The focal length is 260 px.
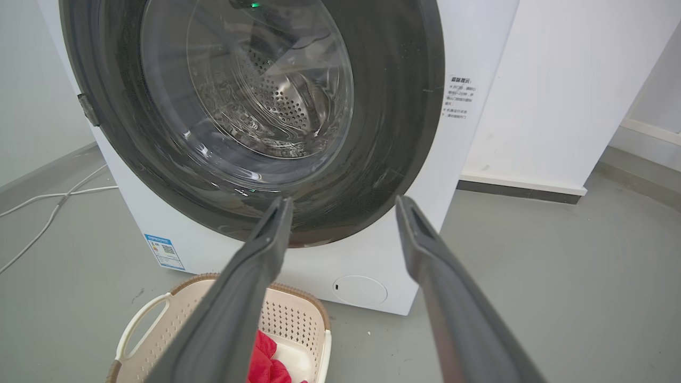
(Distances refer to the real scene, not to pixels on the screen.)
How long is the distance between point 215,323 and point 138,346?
1.672ft

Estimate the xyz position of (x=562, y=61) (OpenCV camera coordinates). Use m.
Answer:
(0.678, -0.397, 0.780)

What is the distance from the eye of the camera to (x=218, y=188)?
44.8cm

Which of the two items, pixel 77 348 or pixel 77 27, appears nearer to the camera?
pixel 77 27

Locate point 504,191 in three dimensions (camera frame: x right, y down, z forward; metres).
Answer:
(0.659, -0.002, 1.061)

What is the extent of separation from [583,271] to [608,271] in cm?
8.0

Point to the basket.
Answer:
[159, 314]

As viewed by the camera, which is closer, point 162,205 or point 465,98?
point 465,98

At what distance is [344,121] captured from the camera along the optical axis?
35.5 cm

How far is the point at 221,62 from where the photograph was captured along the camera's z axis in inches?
15.57

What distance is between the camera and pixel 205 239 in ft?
1.870

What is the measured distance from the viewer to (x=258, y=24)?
1.150ft

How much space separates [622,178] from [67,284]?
2058 millimetres

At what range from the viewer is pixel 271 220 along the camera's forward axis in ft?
0.334

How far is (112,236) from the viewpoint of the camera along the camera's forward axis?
803 millimetres

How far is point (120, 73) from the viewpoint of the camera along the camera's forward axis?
0.362 m

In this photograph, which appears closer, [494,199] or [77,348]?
[77,348]

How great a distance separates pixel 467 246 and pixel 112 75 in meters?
0.917
